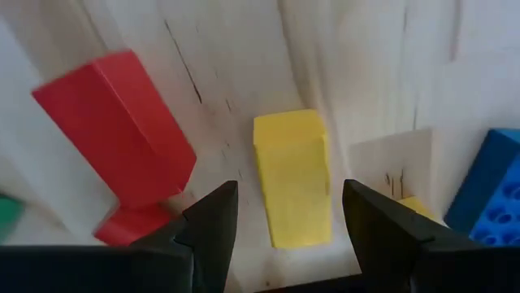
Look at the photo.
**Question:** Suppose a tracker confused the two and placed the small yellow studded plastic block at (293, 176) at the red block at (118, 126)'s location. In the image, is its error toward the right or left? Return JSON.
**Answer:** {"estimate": "left"}

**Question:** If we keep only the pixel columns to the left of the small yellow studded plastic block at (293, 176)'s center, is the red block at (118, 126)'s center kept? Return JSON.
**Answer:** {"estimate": "yes"}

